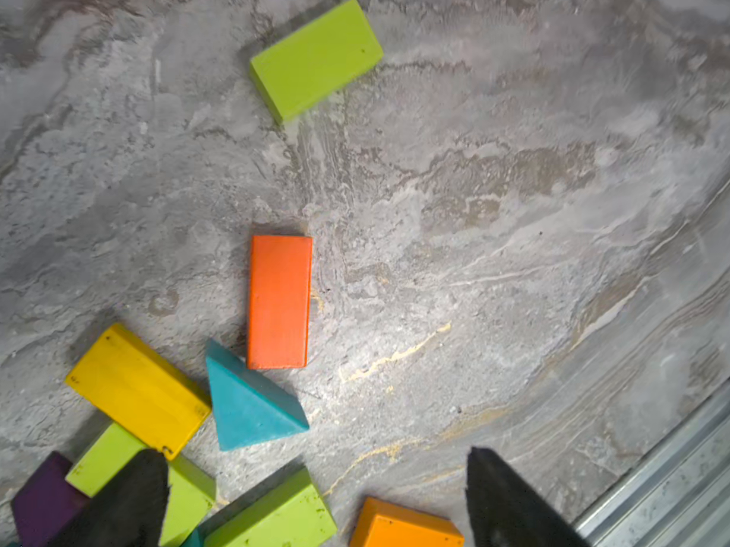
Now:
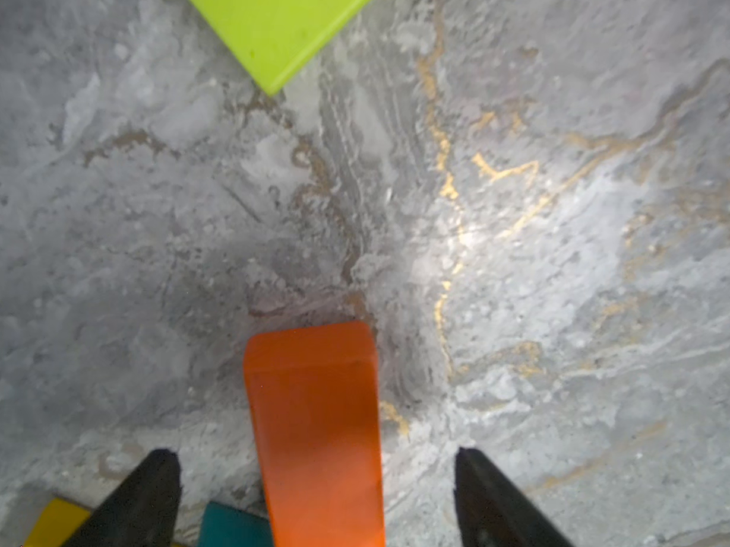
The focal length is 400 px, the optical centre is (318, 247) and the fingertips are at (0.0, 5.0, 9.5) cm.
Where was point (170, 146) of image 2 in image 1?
[233, 138]
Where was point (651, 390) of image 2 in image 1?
[442, 302]
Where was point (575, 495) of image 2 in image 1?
[410, 368]
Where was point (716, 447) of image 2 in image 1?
[478, 345]
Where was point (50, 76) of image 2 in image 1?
[191, 100]
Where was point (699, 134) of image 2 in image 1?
[446, 176]
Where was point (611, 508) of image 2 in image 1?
[430, 381]
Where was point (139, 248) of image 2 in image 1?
[207, 180]
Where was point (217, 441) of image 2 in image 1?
[220, 298]
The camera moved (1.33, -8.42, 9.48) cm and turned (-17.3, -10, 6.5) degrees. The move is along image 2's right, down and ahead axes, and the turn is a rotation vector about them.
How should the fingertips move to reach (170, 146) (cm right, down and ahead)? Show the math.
Same point in image 1: (233, 138)
Lens distortion: small, but non-square pixels can throw off triangulation
Depth by eye ≈ 8.3 cm
Right of the camera = (x - centre x) × depth / focal length = (170 - 318) × 8.3 / 400 = -3.1 cm
Down from the camera = (y - centre y) × depth / focal length = (146 - 247) × 8.3 / 400 = -2.1 cm
Offset = (right, down, depth) - fingertips = (-3.1, -2.1, 8.3) - (0.0, 5.0, 9.5) = (-3.1, -7.1, -1.2) cm
Is that point where the fingertips would close? no
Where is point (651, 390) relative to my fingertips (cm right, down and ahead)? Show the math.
Same point in image 1: (442, 302)
Lens distortion: small
Corrected for the turn = (442, 302) rotated by (17.3, 10, -6.5) degrees = (525, 160)
Disparity in y = 160 - 390 = -230 px
Pixels from centre = 160 - 247 = -87 px
Depth = (focal length × move down - pixels from centre × move ahead) / disparity = (400 × (-8.42) - (-87) × 9.48) / (-230) = (-3368 - (-824.76)) / (-230) = -2543.24 / (-230) = 11.1 cm
Right of the camera ≈ 9.3 cm
Down from the camera ≈ 3.7 cm
Offset = (right, down, depth) - fingertips = (9.3, 3.7, 11.1) - (0.0, 5.0, 9.5) = (9.3, -1.3, 1.6) cm
Is that point where the fingertips would close? no
